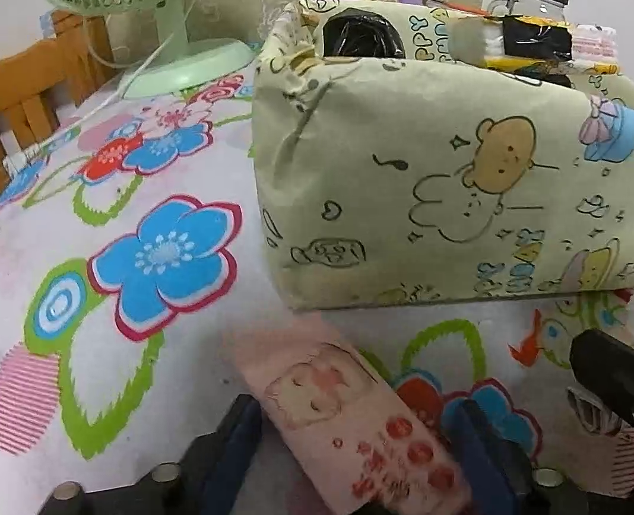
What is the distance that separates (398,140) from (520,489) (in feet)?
0.275

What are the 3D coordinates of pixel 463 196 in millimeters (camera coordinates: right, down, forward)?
(40, -18, 94)

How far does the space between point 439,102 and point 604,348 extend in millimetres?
84

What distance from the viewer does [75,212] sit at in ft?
0.682

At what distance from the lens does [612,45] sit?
102 millimetres

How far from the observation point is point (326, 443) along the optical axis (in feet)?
0.337

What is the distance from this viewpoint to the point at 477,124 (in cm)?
7.7

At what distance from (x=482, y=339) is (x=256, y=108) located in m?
0.119

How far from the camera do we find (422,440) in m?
0.102

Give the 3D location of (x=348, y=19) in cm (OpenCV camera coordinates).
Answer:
(0.9, -8.9, 11.5)

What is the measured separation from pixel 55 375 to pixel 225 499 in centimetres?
11.3

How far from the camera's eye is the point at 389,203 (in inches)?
3.72

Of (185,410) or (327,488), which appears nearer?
(327,488)

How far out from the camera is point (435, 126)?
7.7cm

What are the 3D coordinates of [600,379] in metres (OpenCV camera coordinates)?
(0.081, 0.033, 0.077)

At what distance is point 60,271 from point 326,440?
0.172 meters

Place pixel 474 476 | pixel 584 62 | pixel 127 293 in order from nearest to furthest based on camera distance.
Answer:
pixel 474 476
pixel 584 62
pixel 127 293

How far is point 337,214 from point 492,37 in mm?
100

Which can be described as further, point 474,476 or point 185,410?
point 185,410

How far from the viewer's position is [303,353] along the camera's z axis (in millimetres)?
126

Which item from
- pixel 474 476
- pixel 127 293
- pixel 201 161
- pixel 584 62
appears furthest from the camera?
pixel 201 161

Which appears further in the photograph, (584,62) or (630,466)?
(584,62)

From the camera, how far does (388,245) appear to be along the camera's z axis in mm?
108
